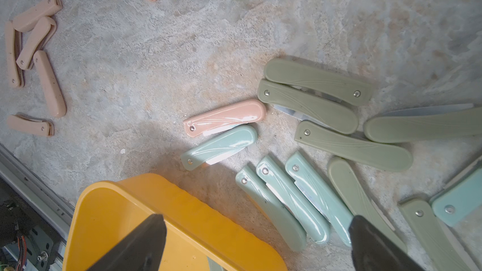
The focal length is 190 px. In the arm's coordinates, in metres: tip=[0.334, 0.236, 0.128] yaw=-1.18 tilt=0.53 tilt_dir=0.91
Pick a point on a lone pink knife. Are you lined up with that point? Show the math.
Lone pink knife: at (225, 117)
Going straight down, the gripper lands at: (284, 165)
Gap right in the image ≈ -0.065 m
Gap up in the image ≈ 0.045 m
Image right, in the arm's axes = (cos(yaw), sin(yaw)) = (cos(-1.18), sin(-1.18)) = (0.381, -0.925)
Image up, in the arm's axes = (-sin(yaw), cos(yaw)) = (0.925, 0.381)
Move = gap right · image right + gap up · image up = -0.065 · (0.381, -0.925) + 0.045 · (0.925, 0.381) = (0.017, 0.077) m
Goal = tip + move = (0.334, 0.236) + (0.017, 0.077) = (0.351, 0.313) m
Distance to move = √(0.017² + 0.077²) = 0.079 m
Lined up (within 0.02 m)? 0.079 ≥ 0.02, so no
